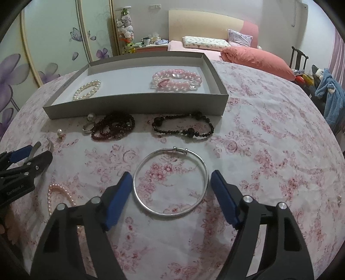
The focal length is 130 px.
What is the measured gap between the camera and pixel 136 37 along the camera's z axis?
5.248 feet

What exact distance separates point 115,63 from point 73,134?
234 millimetres

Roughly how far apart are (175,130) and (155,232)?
4.46 inches

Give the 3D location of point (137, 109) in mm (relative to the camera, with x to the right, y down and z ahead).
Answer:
(-46, -41, 170)

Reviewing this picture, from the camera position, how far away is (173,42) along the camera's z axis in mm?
1536

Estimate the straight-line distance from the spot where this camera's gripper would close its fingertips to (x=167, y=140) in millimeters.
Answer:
43

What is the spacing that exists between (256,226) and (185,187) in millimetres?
76

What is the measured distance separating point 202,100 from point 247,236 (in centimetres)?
14.6

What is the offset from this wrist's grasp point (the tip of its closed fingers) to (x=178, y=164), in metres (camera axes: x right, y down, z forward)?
(0.005, -0.012, 0.002)

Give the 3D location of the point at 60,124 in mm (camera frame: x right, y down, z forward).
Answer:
(-201, -29, 175)

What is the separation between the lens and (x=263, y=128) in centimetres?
16.1

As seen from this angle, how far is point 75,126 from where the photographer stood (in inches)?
6.66

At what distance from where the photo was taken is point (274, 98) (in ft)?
0.709

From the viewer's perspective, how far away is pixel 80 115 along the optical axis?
18.0cm

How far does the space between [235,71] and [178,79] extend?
174 mm

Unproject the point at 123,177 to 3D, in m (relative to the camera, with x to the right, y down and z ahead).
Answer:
(-0.041, 0.031, 0.104)

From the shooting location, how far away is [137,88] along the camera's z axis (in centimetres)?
22.1

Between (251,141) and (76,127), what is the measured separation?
0.829 feet

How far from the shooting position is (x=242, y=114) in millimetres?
178

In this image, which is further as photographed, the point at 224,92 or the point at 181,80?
the point at 181,80

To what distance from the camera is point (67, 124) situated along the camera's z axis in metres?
0.174

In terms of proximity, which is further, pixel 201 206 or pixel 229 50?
pixel 229 50

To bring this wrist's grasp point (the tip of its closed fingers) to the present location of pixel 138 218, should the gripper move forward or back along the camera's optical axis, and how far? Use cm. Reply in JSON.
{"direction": "back", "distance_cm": 3.1}

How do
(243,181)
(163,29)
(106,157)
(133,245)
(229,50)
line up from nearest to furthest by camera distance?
(133,245) → (243,181) → (106,157) → (229,50) → (163,29)

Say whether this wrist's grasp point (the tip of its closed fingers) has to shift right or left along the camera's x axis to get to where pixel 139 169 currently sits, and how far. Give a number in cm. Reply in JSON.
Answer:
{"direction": "left", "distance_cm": 3.4}

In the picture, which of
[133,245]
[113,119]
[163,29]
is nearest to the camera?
[133,245]
